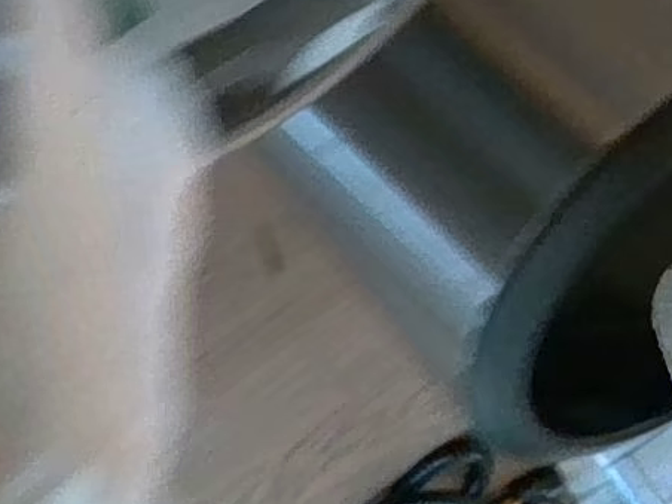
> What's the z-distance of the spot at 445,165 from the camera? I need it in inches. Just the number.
13.1
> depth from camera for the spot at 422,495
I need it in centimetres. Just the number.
108.2
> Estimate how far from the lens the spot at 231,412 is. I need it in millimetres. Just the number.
836
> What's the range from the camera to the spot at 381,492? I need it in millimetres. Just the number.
1070
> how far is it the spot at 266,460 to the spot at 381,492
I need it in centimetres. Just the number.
20.6
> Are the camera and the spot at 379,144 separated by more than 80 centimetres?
No.
